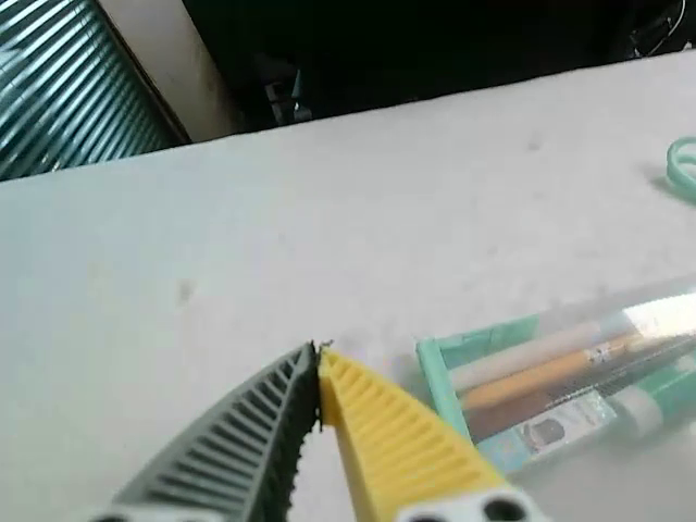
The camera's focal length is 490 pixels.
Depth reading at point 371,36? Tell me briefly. 0.592 m, roughly.
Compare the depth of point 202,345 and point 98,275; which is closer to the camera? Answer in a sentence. Pretty sure it's point 202,345.
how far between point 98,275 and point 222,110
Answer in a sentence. My estimate is 1.098 m.
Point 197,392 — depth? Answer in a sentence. Its depth is about 0.282 m.
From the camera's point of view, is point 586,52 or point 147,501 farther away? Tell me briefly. point 586,52
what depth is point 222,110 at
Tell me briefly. Roughly 1.371 m.
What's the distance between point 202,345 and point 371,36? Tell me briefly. Best guess: 0.447 m.
